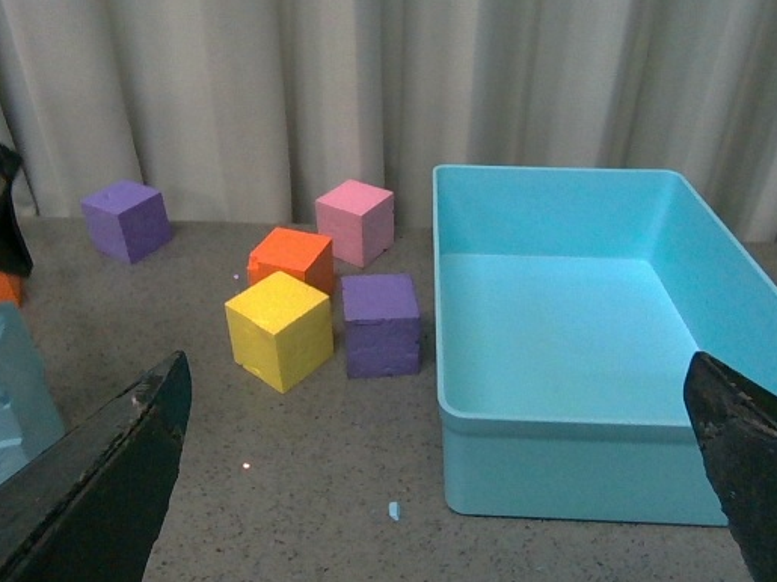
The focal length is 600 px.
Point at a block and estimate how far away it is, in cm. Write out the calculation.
Position in the image: (279, 320)
Endpoints: (250, 286), (313, 369)
Apparent span = √((313 − 250)² + (369 − 286)²) = 104 px
Real span ≈ 8.3 cm
Depth = focal length × real span / apparent span = 600 × 8.3 / 104 = 47.9 cm
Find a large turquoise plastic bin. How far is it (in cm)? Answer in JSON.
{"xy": [584, 279], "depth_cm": 59.7}
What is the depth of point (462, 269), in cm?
61.7
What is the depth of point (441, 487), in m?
0.394
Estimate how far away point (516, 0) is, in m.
0.616
